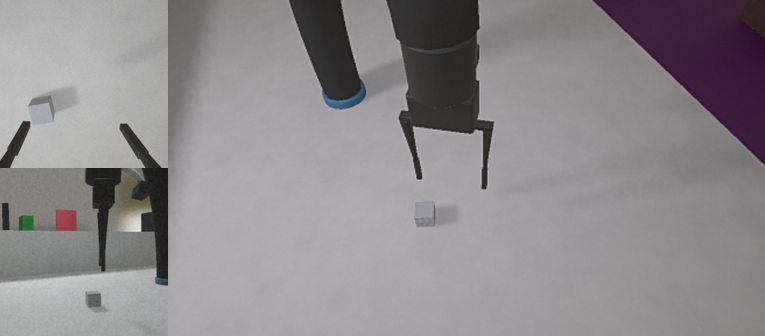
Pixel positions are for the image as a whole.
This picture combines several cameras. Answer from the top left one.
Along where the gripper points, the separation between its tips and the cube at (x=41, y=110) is 0.060 m.
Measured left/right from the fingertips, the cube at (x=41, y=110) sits 0.043 m to the left.
